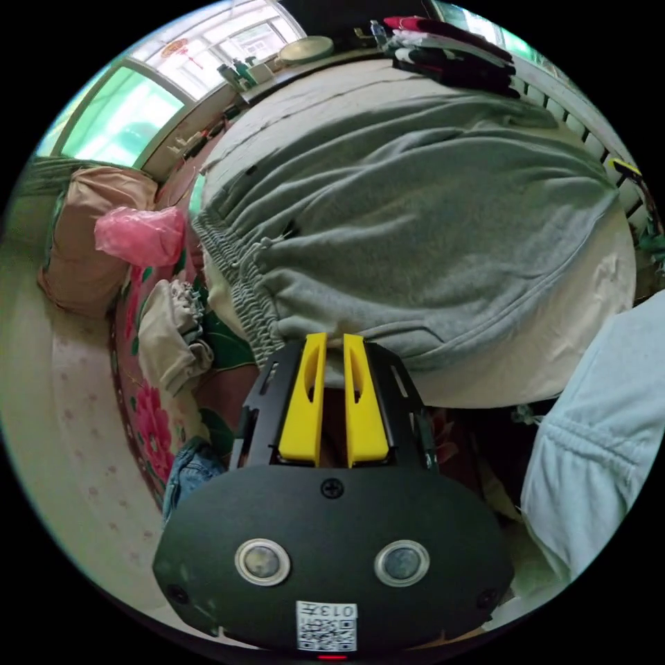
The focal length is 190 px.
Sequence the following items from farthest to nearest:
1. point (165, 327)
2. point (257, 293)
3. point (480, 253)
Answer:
point (165, 327)
point (257, 293)
point (480, 253)

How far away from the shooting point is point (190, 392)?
455 mm

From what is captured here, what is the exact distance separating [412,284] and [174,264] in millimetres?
759

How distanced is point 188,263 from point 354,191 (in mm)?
564

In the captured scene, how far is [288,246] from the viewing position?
21.5 cm

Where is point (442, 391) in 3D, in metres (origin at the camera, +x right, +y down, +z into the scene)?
(0.115, 0.057, 0.188)

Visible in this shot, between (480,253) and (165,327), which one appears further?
(165,327)

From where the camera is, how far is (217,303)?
0.939 feet

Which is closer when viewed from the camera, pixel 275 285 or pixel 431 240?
pixel 431 240

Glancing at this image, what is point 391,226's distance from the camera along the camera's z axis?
18.4 cm

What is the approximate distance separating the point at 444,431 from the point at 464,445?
1.79 inches

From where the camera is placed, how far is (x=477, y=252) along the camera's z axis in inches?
6.71

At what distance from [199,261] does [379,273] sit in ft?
1.190

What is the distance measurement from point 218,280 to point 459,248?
1.169 feet

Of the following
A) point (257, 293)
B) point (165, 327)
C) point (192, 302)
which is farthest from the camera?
point (192, 302)

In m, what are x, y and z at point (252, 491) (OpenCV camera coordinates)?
(-0.025, 0.045, 0.044)

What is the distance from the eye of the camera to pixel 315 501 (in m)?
0.043

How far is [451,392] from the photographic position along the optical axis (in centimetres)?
18.5

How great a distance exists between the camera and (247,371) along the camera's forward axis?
365 mm

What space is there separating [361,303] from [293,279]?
8.5 centimetres

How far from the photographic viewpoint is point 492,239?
164 millimetres

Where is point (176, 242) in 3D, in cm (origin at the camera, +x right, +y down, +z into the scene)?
(-54.7, -33.0, 48.5)
